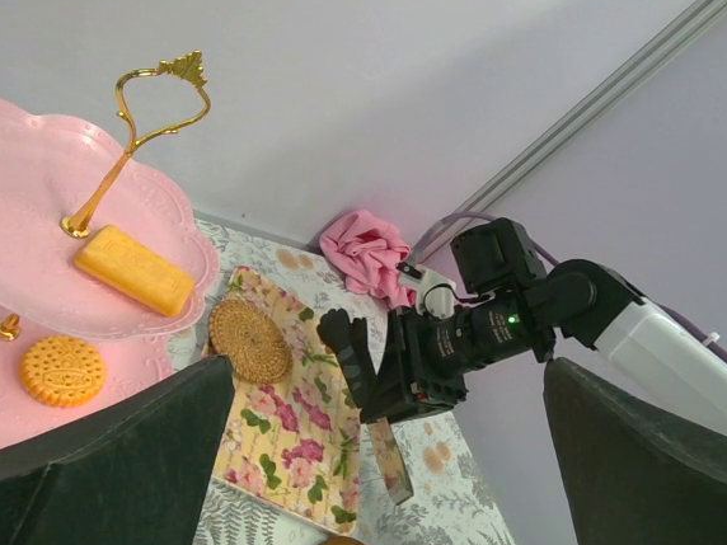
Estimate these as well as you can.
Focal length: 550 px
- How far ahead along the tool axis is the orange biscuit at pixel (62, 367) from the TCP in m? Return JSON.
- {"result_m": 0.10}
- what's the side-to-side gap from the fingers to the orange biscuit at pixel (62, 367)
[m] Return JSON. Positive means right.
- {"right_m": -0.20}
